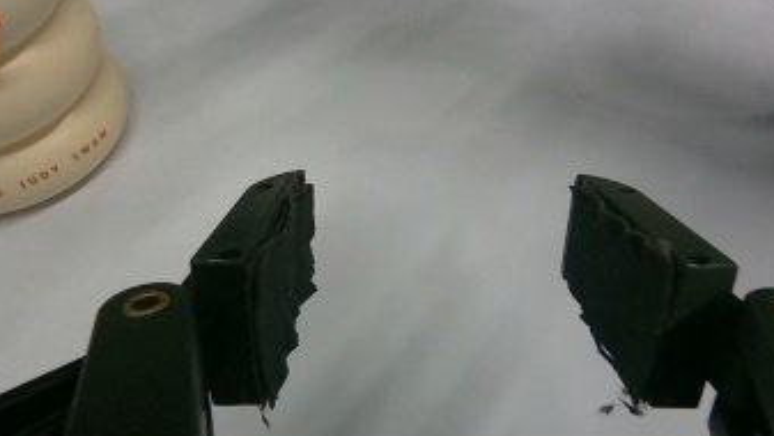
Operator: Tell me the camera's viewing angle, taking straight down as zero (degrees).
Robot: 33
